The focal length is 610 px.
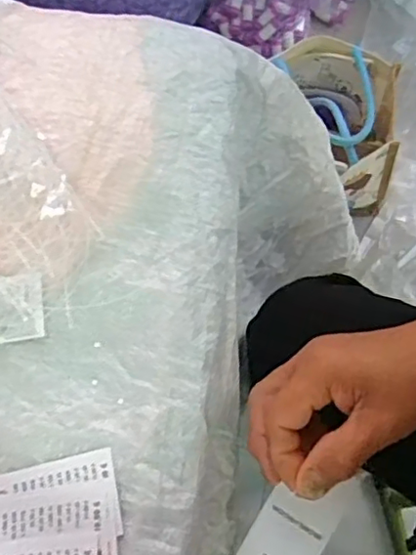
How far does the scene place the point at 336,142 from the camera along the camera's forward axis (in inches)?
28.11

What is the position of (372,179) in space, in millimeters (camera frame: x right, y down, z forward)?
(224, -134, 803)

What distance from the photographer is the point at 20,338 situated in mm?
363

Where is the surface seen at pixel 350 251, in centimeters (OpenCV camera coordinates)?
(16.9, -3.1, 71.0)

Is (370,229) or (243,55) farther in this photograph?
(370,229)

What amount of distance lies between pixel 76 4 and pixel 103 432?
27.16 inches

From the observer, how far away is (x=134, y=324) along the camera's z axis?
36.6 cm

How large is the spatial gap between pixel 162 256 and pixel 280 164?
0.669ft

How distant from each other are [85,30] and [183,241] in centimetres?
16.9

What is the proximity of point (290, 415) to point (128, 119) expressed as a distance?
209 millimetres

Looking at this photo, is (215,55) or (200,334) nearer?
(200,334)

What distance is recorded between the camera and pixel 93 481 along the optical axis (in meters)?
0.34

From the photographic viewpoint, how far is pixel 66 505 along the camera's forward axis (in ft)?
1.12

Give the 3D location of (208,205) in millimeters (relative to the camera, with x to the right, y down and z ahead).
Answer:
(1, -47, 390)

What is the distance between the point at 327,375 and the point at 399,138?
727mm

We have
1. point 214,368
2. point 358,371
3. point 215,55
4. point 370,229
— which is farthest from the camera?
point 370,229

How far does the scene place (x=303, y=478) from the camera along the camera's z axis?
0.35 metres

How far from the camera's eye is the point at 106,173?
0.38 m

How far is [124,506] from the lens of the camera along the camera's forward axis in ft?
1.12

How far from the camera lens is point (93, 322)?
1.208ft

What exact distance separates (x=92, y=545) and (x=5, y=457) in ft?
0.22

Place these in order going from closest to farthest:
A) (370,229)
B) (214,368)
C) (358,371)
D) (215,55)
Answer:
(358,371), (214,368), (215,55), (370,229)

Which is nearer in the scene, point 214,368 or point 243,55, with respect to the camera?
point 214,368
